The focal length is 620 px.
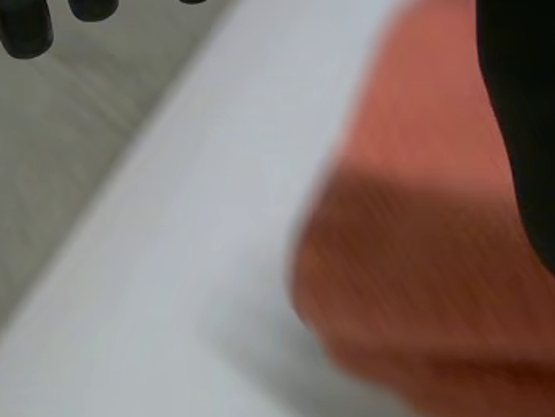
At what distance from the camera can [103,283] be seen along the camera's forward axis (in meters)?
0.505

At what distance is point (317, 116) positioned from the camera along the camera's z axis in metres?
0.409

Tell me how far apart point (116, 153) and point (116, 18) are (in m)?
0.140

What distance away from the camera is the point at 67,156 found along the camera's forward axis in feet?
2.094

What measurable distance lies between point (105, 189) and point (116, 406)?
1.082 feet

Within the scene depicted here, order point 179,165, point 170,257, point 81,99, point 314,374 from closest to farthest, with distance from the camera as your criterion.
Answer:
point 314,374 → point 170,257 → point 179,165 → point 81,99

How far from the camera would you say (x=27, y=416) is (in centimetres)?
45.8

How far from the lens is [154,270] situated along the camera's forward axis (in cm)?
44.8

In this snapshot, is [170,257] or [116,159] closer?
[170,257]

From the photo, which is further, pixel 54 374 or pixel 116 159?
pixel 116 159

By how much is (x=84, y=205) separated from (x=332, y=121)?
1.180 feet

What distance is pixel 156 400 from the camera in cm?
34.8

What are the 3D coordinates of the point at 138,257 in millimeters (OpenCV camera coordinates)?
(-110, 39, 484)

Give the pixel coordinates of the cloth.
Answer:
(465, 311)

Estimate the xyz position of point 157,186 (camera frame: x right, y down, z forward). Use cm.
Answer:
(-10.6, -1.9, 54.4)

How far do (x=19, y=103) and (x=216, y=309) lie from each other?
37.1cm

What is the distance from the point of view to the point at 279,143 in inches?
16.74

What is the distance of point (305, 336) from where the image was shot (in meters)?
0.295
